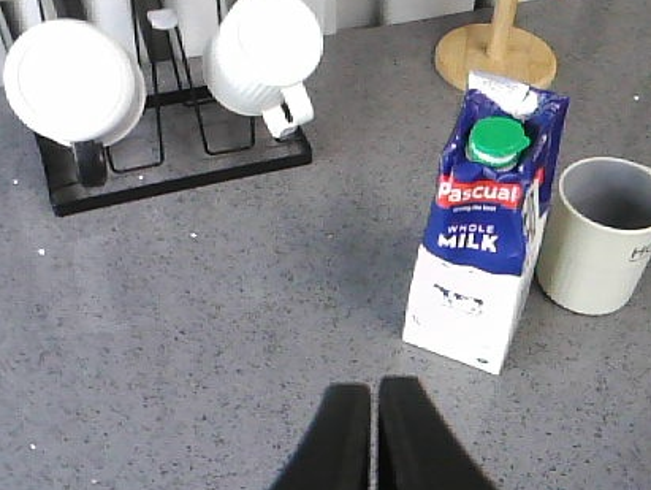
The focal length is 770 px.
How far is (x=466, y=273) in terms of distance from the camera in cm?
48.9

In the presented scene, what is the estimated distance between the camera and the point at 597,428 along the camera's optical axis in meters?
0.51

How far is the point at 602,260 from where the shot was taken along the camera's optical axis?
53.8 cm

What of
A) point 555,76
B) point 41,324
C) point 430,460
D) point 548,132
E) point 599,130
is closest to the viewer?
point 430,460

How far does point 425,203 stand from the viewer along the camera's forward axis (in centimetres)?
67.5

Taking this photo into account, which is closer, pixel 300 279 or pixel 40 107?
pixel 40 107

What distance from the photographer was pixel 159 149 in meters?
0.71

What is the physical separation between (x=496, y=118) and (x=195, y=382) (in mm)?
276

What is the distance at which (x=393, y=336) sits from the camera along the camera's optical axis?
1.898 ft

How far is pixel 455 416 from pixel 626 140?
0.34 meters

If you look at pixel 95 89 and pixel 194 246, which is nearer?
pixel 95 89

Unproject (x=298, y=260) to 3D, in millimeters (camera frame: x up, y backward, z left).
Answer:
(-13, -631, 22)

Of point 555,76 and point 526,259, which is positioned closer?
point 526,259

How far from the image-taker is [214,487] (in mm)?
501

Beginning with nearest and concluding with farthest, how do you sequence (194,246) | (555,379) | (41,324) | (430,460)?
1. (430,460)
2. (555,379)
3. (41,324)
4. (194,246)

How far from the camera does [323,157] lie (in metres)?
0.72

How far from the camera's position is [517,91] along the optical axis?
45.5 centimetres

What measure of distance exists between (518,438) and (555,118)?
8.46 inches

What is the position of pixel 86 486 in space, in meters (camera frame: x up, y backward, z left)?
(-0.149, -0.503, 0.147)

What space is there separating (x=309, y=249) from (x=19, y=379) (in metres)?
0.23

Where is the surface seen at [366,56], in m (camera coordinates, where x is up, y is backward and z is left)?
(0.203, -0.832, -0.044)

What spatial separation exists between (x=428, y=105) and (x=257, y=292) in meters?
0.29

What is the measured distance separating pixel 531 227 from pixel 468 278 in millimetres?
52
